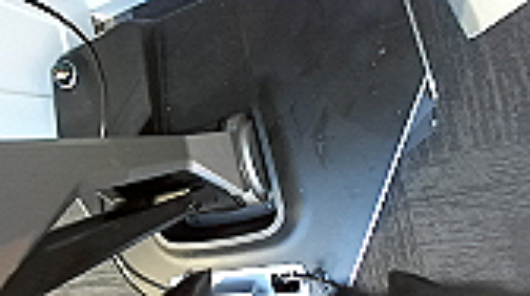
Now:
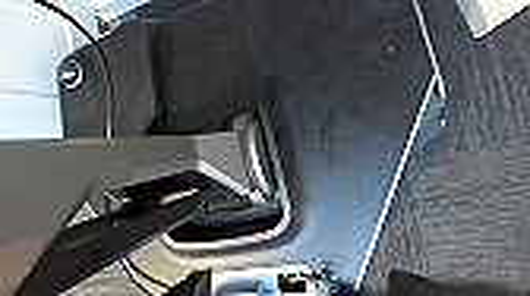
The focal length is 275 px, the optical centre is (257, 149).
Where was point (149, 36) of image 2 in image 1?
[144, 36]
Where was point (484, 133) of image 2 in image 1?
[477, 133]
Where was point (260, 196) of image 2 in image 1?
[253, 196]
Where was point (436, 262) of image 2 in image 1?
[430, 262]
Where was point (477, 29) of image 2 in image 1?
[471, 30]
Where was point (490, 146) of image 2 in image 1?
[483, 146]
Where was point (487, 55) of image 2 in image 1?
[480, 55]
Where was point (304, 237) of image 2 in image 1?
[298, 237]
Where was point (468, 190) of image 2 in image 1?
[462, 190]
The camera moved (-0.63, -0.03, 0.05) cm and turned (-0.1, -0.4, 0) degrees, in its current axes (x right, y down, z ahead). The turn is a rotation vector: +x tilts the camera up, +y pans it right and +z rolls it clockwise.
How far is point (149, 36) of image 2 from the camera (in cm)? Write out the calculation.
In image 1: (144, 36)
Lens distortion: small
Without the rotation = (144, 36) rotated by (0.1, 0.4, 0) degrees = (146, 36)
Shift in x = 146 - 149 = -3 px, too small to triangulate
Depth by eye ≈ 50.8 cm
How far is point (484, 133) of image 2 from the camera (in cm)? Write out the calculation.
In image 1: (477, 133)
Lens distortion: small
Without the rotation = (477, 133) rotated by (0.1, 0.4, 0) degrees = (480, 132)
Shift in x = 480 - 484 = -4 px, too small to triangulate
Depth by eye ≈ 56.0 cm
